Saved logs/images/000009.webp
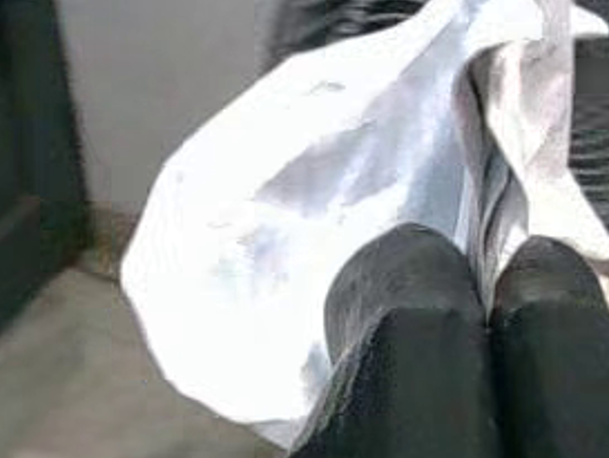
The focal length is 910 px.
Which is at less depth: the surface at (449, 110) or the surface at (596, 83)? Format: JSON {"value": "surface at (449, 110)"}
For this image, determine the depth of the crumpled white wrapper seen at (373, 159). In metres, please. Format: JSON {"value_m": 0.116}
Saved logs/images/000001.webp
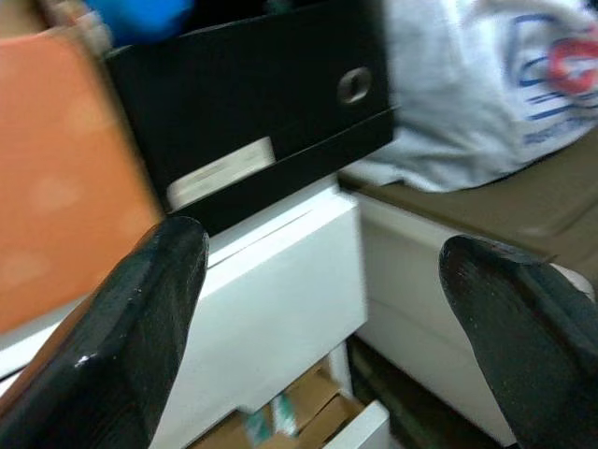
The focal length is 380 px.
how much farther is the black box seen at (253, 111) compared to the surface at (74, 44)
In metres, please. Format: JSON {"value_m": 0.064}
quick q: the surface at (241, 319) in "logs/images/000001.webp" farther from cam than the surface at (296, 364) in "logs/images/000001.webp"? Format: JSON {"value": false}
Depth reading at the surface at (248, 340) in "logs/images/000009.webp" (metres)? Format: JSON {"value_m": 0.113}
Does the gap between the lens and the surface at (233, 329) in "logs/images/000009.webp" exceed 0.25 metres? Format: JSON {"value": false}
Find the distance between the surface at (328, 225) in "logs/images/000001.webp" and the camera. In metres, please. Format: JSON {"value_m": 0.324}
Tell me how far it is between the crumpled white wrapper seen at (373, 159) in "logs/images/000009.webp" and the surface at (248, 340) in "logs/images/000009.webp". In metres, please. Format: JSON {"value_m": 0.028}
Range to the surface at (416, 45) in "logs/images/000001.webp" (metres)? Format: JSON {"value_m": 0.371}
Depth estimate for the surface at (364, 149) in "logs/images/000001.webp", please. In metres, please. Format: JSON {"value_m": 0.324}
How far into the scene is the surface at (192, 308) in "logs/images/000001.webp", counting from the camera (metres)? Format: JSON {"value_m": 0.092}
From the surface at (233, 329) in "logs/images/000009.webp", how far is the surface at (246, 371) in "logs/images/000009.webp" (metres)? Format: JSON {"value_m": 0.006}
